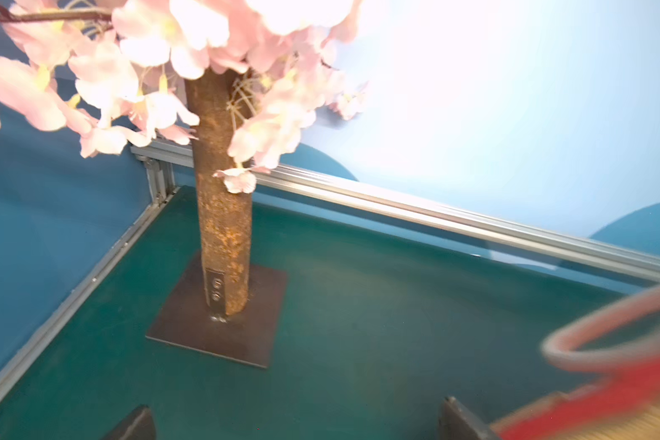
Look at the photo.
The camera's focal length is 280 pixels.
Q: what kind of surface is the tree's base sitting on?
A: a flat dark green surface
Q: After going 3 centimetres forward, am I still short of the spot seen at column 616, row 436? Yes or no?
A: No.
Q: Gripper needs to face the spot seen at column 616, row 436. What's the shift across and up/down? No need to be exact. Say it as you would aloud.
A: Sixteen centimetres to the right; five centimetres down.
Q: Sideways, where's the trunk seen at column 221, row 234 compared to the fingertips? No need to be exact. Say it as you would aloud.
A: Seven centimetres to the left.
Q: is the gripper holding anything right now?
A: no, there's nothing between its fingers.
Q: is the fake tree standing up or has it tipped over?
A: it's standing upright.
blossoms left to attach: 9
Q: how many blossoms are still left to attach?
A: there are 9 blossoms left to attach.
